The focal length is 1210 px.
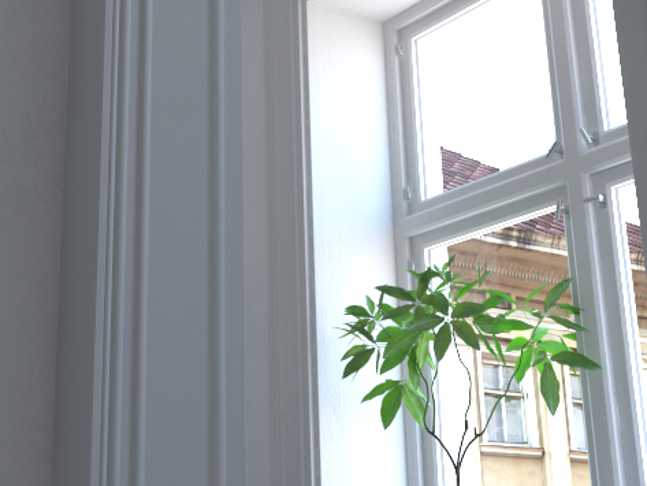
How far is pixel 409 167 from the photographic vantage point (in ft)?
11.9

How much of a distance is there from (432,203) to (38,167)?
286cm

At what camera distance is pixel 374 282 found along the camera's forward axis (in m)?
3.52

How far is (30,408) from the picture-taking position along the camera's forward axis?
0.69 meters

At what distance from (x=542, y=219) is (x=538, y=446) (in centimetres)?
57

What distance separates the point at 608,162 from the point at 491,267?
1.60 feet

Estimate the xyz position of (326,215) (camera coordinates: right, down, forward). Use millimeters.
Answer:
(6, -79, 3472)

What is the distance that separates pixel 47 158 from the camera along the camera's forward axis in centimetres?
73

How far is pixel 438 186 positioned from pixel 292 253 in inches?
18.7

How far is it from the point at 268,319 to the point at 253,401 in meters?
0.24

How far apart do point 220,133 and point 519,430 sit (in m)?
2.57

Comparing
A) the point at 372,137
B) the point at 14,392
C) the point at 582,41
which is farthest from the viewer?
the point at 372,137

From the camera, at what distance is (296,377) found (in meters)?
3.36

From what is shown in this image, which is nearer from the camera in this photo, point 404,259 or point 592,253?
point 592,253

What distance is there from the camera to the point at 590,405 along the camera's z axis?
2.96m

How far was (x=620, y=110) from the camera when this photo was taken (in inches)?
120

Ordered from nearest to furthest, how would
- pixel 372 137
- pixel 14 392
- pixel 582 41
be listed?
pixel 14 392 < pixel 582 41 < pixel 372 137

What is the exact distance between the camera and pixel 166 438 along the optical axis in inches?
26.8

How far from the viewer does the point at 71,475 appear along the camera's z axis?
662 millimetres

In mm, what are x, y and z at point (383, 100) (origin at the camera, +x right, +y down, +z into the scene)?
(182, -433, 3712)

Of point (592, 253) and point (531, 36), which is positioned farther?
point (531, 36)

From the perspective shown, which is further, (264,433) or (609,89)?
(264,433)

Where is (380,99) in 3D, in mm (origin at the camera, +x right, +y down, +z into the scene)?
(174, -437, 3706)
